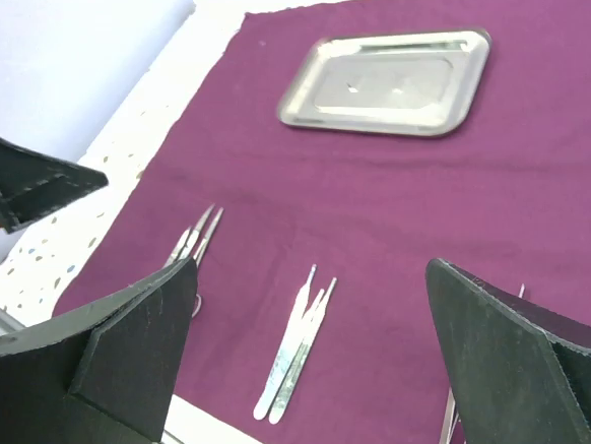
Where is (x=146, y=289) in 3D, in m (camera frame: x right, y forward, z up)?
(-0.041, 0.111, -0.018)

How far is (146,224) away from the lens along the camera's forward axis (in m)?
0.54

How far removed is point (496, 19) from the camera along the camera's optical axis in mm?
459

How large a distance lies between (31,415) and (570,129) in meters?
0.42

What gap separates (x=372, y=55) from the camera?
52.1 centimetres

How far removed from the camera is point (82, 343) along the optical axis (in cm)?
7.9

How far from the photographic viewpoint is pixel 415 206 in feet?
1.24

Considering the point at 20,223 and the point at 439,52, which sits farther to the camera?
the point at 439,52

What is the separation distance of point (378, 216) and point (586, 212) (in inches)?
6.85

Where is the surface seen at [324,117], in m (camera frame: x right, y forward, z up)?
(0.036, 0.498, 0.131)

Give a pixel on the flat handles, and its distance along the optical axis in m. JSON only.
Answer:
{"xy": [297, 352], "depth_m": 0.356}

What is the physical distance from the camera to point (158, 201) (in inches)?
21.89

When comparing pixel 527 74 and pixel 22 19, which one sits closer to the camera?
pixel 527 74

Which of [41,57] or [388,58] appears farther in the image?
[41,57]

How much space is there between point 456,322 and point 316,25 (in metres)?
0.60

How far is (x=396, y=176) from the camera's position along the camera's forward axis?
1.331 ft

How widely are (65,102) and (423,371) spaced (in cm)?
75.9

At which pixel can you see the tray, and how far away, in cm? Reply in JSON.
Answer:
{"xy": [388, 82], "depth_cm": 48.1}

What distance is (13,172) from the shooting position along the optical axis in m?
0.30
